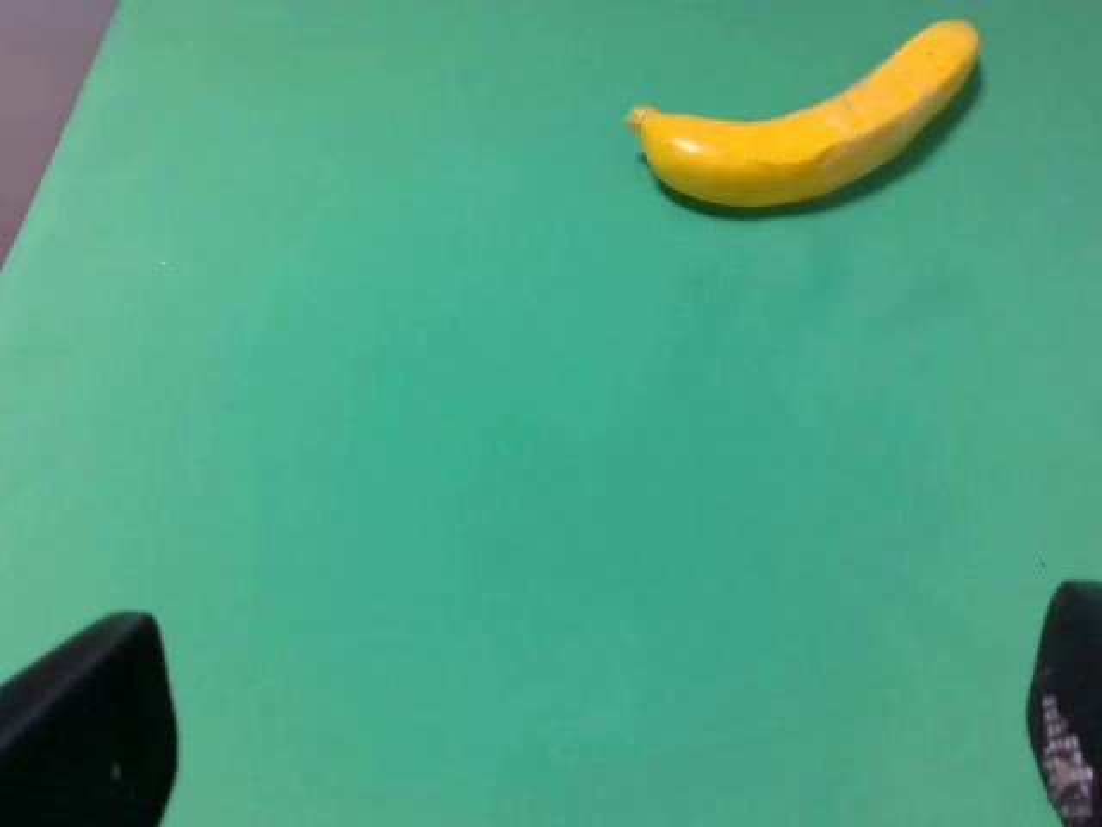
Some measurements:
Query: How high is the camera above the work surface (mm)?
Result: 353 mm
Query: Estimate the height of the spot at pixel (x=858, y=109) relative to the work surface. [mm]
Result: 31 mm
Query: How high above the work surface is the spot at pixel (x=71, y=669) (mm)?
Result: 259 mm
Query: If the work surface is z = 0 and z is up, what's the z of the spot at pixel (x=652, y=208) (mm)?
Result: 0 mm
